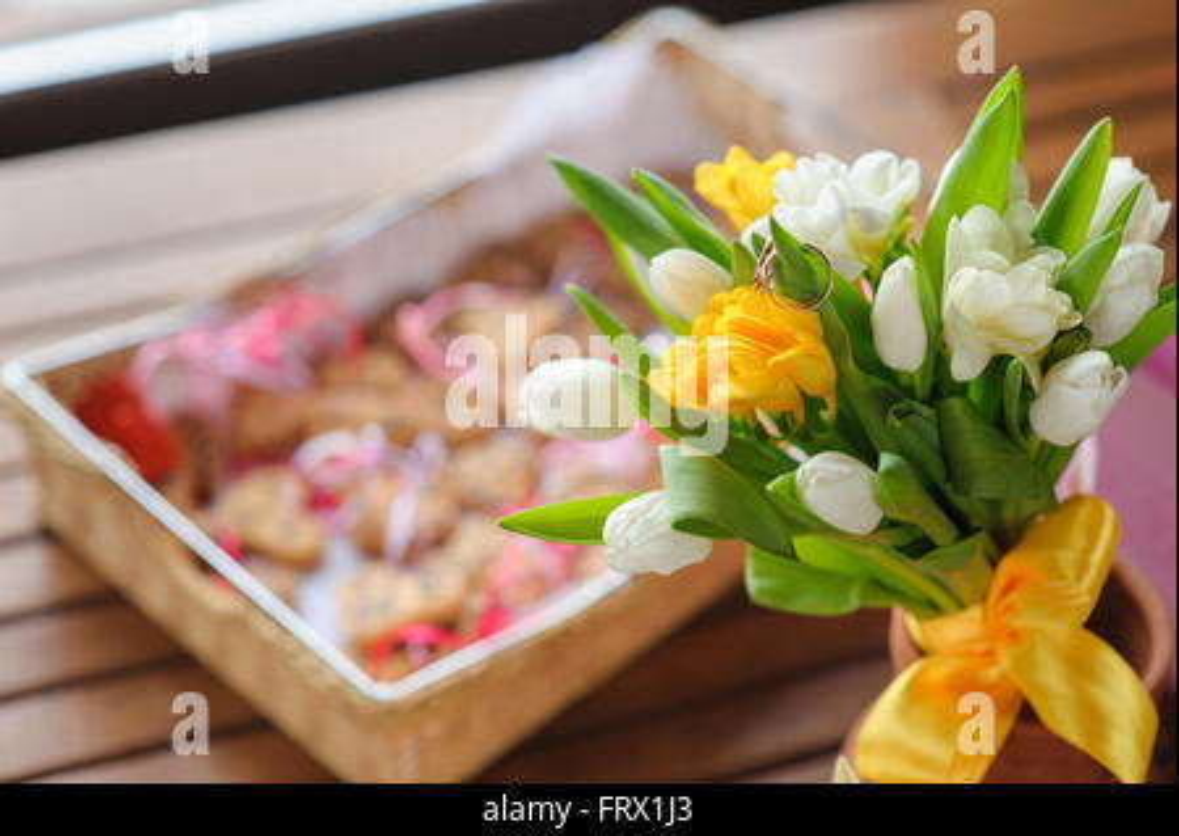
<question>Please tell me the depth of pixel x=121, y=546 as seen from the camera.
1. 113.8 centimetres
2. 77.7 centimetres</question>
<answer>1. 113.8 centimetres</answer>
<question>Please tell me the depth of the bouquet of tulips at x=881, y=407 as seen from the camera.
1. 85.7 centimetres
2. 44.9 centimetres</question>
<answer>1. 85.7 centimetres</answer>
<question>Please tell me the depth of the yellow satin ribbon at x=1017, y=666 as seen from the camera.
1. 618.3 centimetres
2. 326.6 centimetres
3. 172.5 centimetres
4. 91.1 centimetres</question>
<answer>4. 91.1 centimetres</answer>
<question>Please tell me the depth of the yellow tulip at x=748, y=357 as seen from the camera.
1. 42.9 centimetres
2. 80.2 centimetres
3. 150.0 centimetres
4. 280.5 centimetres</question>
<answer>2. 80.2 centimetres</answer>
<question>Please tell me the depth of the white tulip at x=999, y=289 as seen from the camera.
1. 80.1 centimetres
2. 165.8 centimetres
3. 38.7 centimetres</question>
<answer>1. 80.1 centimetres</answer>
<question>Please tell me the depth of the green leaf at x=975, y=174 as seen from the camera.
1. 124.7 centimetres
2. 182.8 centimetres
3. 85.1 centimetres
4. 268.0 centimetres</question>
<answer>3. 85.1 centimetres</answer>
